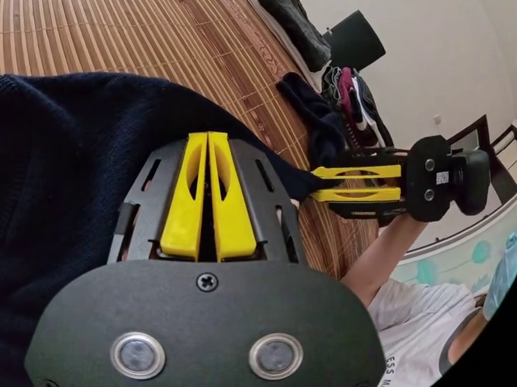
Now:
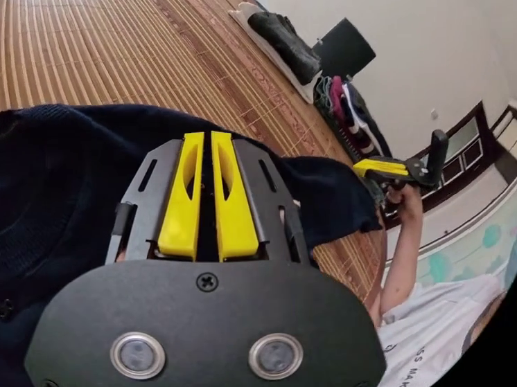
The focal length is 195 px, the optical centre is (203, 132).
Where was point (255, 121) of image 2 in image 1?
[256, 107]
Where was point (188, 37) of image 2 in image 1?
[188, 6]
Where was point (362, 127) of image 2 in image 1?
[370, 124]
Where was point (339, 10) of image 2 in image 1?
[353, 1]
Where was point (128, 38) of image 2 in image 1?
[117, 2]
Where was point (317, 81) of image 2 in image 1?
[326, 70]
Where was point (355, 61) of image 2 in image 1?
[364, 55]
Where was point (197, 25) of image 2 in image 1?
out of view
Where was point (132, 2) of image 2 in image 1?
out of view
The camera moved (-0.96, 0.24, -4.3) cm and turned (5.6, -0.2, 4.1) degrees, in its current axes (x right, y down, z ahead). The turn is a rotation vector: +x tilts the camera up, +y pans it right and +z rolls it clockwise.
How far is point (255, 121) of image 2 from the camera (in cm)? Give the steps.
Same point in image 1: (256, 107)
Lens distortion: small
Without the rotation = (256, 107) rotated by (-5.6, 0.2, -4.1) degrees = (255, 122)
Parallax in y = 122 - 121 = 1 px, too small to triangulate
Depth: about 34.8 cm
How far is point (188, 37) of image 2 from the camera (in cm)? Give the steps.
Same point in image 1: (188, 6)
Lens distortion: too large to triangulate
Depth: about 37.2 cm
